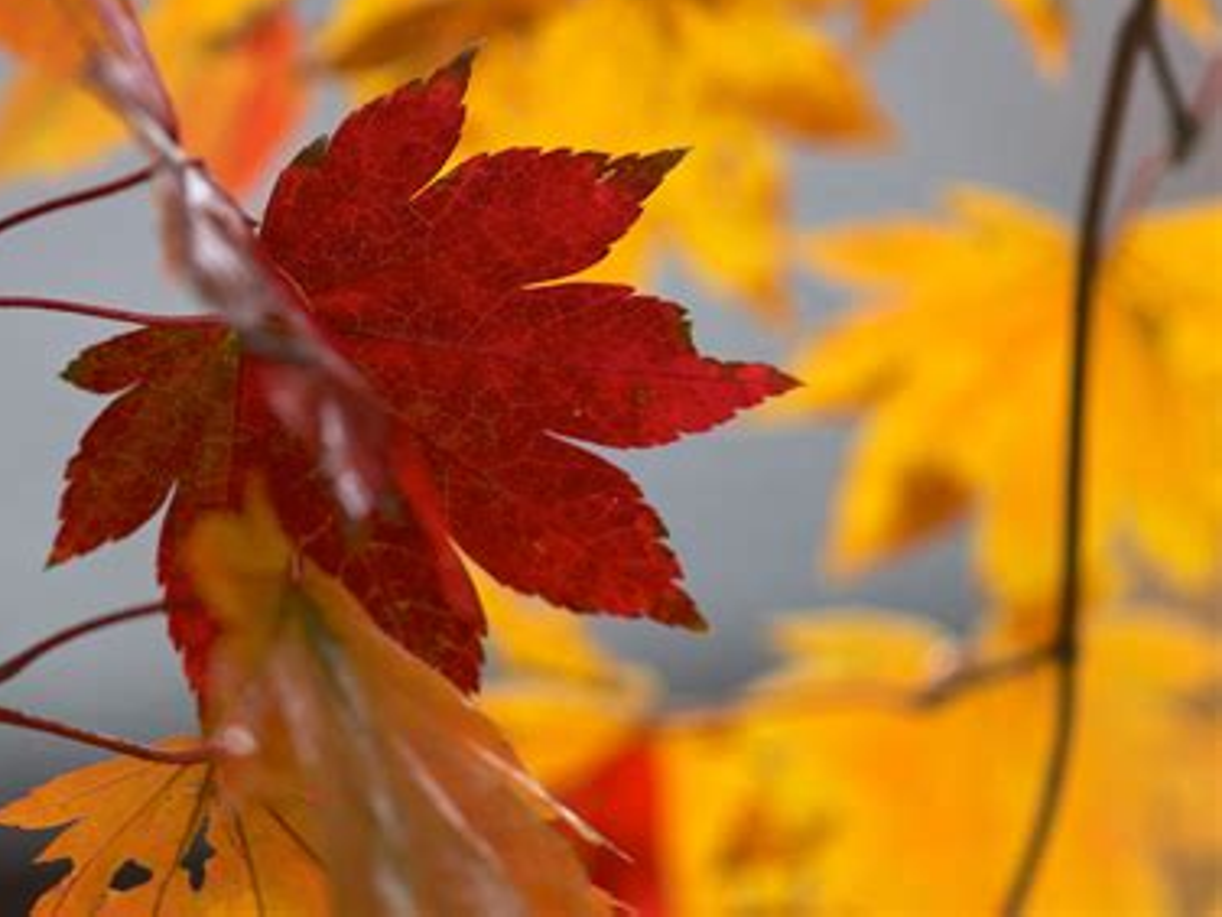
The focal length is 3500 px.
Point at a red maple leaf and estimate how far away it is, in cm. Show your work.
Pixel: (437, 385)
Opposite edges: (73, 463), (788, 378)
Span in the image = √((788 - 73)² + (463 - 378)²) = 720 px
Real span ≈ 7.6 cm
Distance from the camera = focal length × real span / span in the image = 3500 × 7.6 / 720 = 36.9 cm
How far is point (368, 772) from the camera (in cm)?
32.6
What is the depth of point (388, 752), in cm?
32.9
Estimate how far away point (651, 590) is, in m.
0.37
